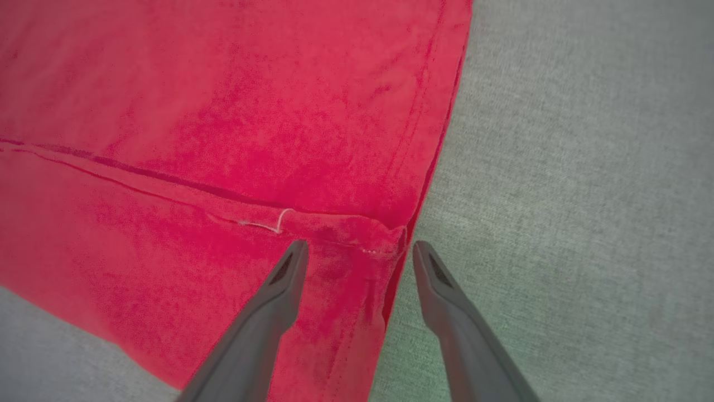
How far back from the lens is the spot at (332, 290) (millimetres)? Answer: 120 mm
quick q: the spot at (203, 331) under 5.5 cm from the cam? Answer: no
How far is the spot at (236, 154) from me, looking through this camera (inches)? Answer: 5.4 in
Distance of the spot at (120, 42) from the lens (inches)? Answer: 6.4 in
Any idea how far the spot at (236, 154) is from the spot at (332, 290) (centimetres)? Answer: 8.1 cm
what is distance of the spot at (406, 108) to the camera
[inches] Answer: 5.4 in
